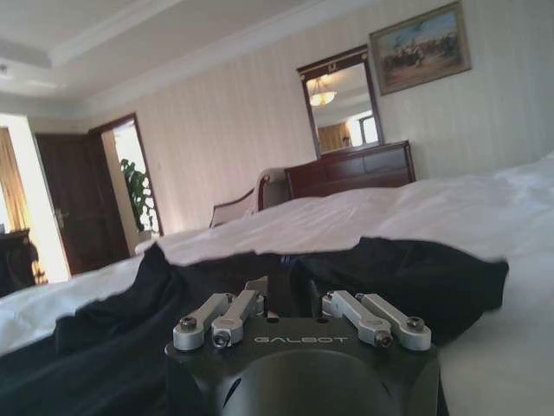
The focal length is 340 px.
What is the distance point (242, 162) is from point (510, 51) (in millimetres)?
2714

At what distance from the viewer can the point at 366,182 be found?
9.878 feet

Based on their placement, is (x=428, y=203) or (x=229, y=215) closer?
(x=428, y=203)

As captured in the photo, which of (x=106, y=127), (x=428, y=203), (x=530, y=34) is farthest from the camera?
(x=106, y=127)

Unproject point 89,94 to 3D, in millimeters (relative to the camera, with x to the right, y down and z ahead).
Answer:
(-2467, -1555, 4523)

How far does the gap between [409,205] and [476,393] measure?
2.155ft

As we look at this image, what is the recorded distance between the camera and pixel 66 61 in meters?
3.495

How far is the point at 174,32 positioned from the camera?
3.399m

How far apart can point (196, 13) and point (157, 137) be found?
167.7 cm

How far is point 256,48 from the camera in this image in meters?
3.683

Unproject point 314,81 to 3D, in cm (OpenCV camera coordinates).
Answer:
(42.2, -131.4, 345.8)

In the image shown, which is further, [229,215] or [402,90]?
[229,215]

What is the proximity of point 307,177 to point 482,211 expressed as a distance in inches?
105.56

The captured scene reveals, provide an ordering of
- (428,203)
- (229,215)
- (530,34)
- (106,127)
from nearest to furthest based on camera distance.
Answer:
1. (428,203)
2. (530,34)
3. (229,215)
4. (106,127)

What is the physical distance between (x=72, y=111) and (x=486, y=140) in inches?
198.63

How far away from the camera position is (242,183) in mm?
3984

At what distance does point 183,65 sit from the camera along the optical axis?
4054mm

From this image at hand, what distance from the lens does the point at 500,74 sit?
9.459 feet

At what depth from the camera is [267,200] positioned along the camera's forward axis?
3.191m

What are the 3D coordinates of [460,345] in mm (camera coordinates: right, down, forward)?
(134, 96, 240)

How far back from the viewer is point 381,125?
130.13 inches

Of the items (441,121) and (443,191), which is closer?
(443,191)

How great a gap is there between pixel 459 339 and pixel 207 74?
4.176 metres
